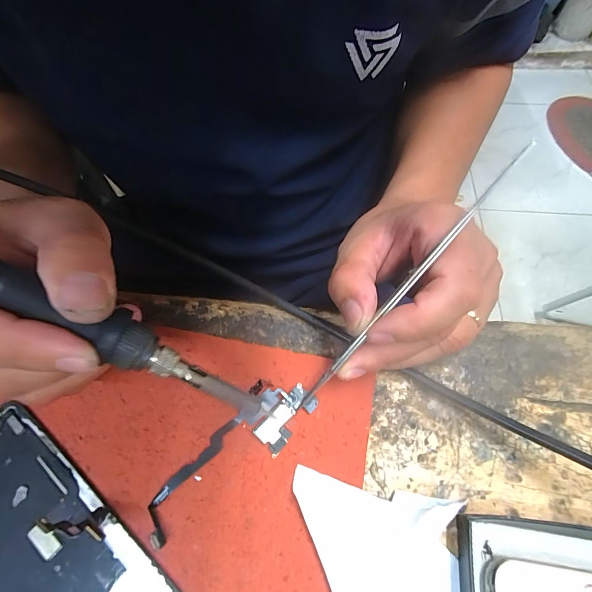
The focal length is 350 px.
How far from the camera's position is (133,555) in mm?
156

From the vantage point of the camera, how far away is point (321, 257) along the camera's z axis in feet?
1.233

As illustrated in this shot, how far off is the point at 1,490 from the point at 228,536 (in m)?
0.111

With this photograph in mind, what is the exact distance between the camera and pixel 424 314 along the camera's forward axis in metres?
0.147

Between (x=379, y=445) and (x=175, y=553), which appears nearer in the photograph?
(x=175, y=553)

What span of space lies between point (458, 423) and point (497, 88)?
0.298 meters

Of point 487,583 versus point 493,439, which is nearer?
point 487,583

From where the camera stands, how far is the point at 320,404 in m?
0.187

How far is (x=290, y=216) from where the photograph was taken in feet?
1.105

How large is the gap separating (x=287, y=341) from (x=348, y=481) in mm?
80

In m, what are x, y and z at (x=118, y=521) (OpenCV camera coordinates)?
(-0.081, 0.103, 0.162)

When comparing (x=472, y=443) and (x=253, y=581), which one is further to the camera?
(x=472, y=443)

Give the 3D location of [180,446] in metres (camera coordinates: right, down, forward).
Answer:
(-0.058, 0.076, 0.179)

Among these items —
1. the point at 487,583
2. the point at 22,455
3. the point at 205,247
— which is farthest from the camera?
the point at 205,247

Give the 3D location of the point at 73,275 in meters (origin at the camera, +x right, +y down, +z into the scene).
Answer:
(-0.080, -0.007, 0.126)

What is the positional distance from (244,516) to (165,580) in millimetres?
39

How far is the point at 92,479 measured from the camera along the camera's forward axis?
0.171m

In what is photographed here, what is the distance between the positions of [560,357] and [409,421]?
97 mm

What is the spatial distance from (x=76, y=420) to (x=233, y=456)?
8.6 centimetres

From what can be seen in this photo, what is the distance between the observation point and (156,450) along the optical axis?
0.178 meters

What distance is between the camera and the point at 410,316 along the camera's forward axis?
5.90 inches

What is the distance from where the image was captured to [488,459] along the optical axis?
178 mm

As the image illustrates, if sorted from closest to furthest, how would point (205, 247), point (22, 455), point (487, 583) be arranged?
1. point (487, 583)
2. point (22, 455)
3. point (205, 247)
